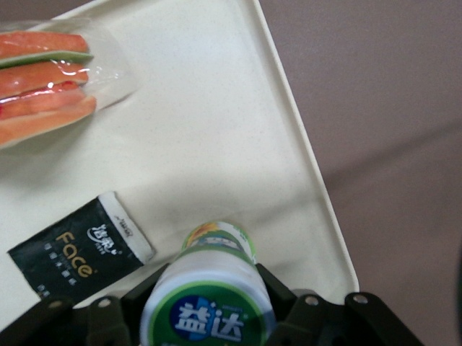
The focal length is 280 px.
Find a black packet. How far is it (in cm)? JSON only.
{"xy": [95, 246], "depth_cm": 17.3}
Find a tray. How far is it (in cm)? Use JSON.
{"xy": [207, 143], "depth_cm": 19.2}
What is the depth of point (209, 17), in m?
0.181
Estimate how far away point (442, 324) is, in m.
0.208
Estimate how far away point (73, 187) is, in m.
0.197
